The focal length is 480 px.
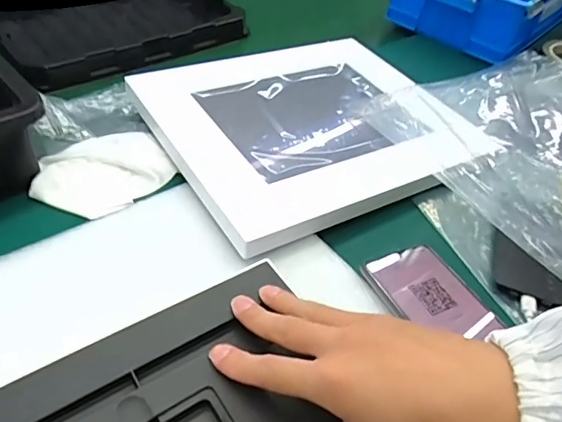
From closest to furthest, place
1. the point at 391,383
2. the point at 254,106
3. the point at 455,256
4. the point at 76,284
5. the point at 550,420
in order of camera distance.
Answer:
the point at 550,420
the point at 391,383
the point at 76,284
the point at 455,256
the point at 254,106

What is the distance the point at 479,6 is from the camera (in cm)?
62.0

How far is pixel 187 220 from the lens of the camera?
38.0 centimetres

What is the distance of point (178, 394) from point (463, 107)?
18.92 inches

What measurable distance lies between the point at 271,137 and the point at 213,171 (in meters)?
0.084

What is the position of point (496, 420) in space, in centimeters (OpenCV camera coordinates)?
(8.7, 8.5, 19.4)

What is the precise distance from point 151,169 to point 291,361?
253 mm

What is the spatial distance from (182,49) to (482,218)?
41.2 cm

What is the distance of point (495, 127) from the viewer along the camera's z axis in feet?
1.774

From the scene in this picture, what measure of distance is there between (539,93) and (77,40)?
0.607m

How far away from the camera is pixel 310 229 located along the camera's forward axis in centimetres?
39.2

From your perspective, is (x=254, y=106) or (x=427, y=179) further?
(x=254, y=106)

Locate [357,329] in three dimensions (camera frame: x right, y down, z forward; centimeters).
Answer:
(3.9, 6.1, 24.7)

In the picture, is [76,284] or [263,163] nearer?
[76,284]

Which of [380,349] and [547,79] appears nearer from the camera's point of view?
[380,349]

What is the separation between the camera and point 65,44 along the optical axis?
602mm

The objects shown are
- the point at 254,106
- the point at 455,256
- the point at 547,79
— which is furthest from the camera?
the point at 547,79

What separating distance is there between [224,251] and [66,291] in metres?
0.113

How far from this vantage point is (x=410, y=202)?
446mm

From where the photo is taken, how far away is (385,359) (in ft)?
0.730

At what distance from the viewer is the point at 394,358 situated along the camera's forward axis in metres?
0.222

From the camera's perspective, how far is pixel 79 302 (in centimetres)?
32.7

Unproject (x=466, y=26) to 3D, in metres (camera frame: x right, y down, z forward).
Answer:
(0.249, -0.248, 0.645)
